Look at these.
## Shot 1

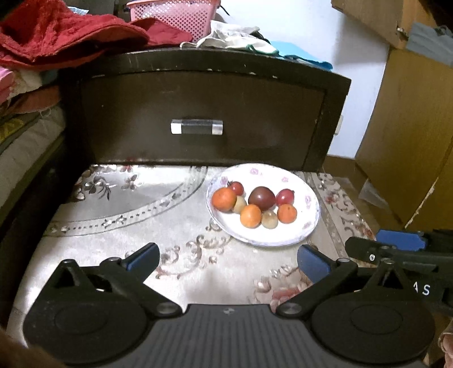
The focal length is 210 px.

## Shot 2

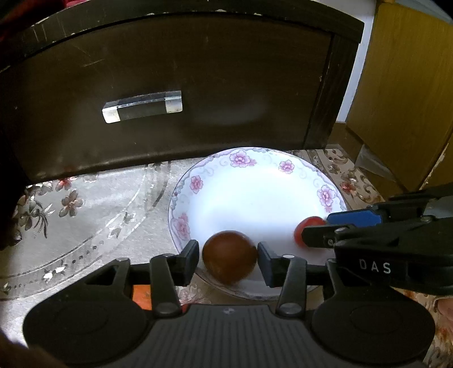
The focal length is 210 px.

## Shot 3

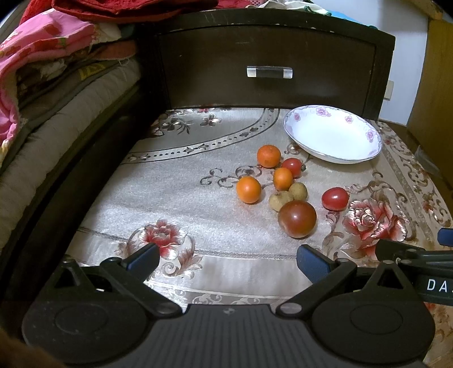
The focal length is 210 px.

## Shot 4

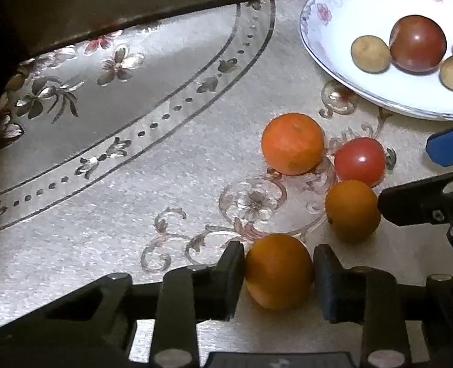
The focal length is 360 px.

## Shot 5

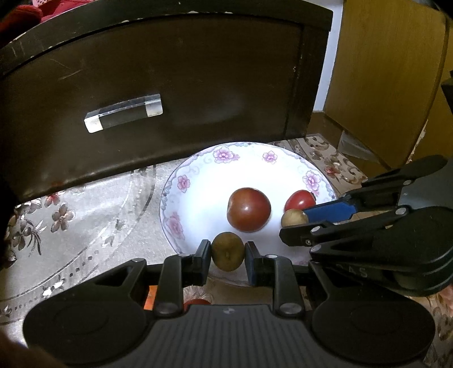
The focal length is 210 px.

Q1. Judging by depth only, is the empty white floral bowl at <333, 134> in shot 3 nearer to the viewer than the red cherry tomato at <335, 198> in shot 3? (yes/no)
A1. no

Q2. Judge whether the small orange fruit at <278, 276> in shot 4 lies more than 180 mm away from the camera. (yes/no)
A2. no

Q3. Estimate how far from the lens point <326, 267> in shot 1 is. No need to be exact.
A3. ~99 mm

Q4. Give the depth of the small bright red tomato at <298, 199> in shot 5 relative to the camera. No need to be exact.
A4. ~204 mm

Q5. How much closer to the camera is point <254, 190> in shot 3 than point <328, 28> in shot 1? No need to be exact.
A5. 258 mm

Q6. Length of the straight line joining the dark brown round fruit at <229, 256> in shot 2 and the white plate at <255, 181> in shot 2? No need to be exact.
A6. ~133 mm

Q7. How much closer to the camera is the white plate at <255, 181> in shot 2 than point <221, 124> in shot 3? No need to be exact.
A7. 150 mm

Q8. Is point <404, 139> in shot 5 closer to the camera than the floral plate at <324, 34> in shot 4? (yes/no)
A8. no

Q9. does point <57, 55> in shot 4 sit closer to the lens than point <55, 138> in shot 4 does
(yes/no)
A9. no

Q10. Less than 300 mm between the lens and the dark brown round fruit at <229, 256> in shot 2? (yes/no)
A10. yes

